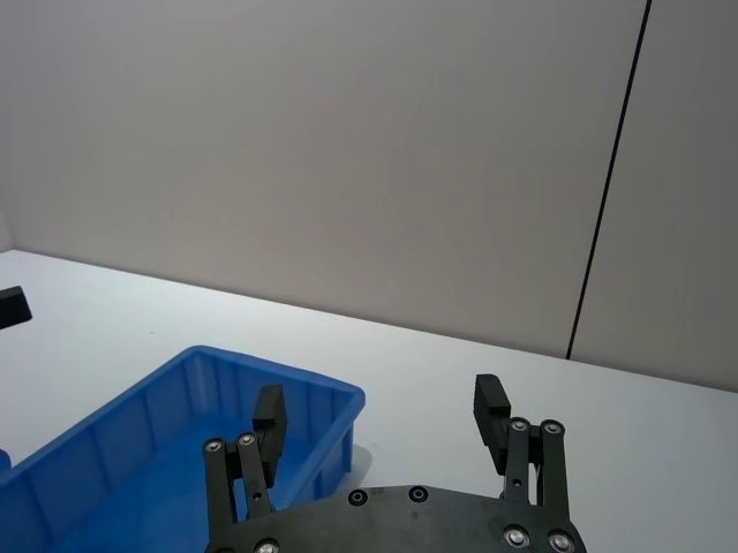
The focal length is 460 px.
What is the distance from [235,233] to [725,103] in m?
0.584

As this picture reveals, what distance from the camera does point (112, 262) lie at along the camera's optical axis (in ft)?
2.546

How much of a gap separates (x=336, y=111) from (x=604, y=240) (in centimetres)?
34.0

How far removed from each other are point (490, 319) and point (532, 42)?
0.312m

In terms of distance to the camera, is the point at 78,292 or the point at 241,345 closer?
the point at 241,345

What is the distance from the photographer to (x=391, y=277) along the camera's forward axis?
59.8 cm

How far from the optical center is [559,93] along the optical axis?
45.7 cm

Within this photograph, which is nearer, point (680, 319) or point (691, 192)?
point (691, 192)

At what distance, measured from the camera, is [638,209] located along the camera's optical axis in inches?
18.36

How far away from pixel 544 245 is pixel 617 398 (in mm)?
179

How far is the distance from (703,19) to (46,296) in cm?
85.9

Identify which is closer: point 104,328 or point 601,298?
point 601,298

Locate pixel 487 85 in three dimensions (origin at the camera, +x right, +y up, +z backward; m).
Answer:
(0.128, 0.203, -0.478)

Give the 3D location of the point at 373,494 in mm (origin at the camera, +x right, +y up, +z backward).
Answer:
(2, -50, -105)

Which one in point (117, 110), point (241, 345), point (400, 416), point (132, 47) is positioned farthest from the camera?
point (117, 110)

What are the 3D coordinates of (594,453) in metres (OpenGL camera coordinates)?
(0.203, -0.157, -0.401)

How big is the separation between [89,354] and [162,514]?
0.922 feet

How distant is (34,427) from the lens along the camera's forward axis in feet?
1.370

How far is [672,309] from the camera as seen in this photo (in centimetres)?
48.8

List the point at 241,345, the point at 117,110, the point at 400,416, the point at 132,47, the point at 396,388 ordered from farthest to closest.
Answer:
the point at 117,110, the point at 132,47, the point at 241,345, the point at 396,388, the point at 400,416

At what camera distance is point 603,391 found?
0.485 meters

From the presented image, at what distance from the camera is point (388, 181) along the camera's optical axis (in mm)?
554

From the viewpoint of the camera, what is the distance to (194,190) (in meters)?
0.663
